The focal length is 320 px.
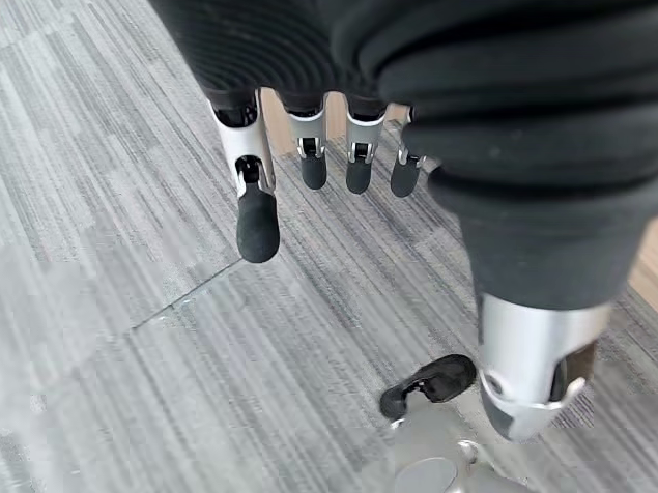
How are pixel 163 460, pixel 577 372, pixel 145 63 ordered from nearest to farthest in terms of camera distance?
pixel 577 372
pixel 163 460
pixel 145 63

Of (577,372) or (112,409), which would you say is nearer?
(577,372)

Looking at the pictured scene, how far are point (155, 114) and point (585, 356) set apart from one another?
84.8 cm

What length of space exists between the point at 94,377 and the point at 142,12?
0.850 m

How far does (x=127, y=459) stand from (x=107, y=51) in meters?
0.875

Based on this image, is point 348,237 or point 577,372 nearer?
point 577,372

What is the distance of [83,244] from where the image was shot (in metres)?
0.630

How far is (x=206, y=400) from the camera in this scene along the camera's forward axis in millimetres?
523

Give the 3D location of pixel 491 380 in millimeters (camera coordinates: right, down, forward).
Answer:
(38, 31, 73)

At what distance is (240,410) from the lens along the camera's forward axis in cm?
51.5

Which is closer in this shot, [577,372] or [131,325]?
[577,372]

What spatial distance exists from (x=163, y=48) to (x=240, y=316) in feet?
2.192

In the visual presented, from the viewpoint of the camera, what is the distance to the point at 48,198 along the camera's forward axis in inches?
26.32

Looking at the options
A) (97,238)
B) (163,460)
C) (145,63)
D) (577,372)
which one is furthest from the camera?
(145,63)

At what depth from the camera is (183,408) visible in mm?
520

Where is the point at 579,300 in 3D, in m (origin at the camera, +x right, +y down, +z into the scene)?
(0.044, 0.009, 0.055)

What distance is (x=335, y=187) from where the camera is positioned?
0.648 metres

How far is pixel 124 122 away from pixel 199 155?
0.194 meters

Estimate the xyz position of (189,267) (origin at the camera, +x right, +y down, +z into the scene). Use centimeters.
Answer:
(-26.0, 4.0, 60.5)

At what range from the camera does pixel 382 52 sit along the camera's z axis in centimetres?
5.5

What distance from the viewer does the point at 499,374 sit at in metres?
0.070

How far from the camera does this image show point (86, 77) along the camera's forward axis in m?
0.773

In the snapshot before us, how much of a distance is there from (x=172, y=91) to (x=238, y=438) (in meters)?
0.723
